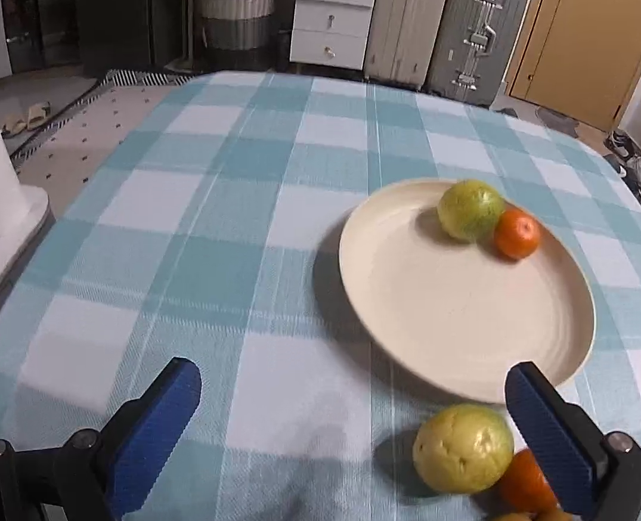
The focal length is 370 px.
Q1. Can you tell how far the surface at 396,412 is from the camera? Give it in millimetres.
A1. 191 millimetres.

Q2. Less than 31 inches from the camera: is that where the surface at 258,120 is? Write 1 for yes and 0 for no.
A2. 1

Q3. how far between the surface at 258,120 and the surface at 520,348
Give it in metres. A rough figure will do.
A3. 0.35 metres.

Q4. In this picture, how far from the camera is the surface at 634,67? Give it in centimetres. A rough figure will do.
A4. 145 centimetres.

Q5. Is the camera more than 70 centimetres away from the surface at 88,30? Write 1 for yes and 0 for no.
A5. 1

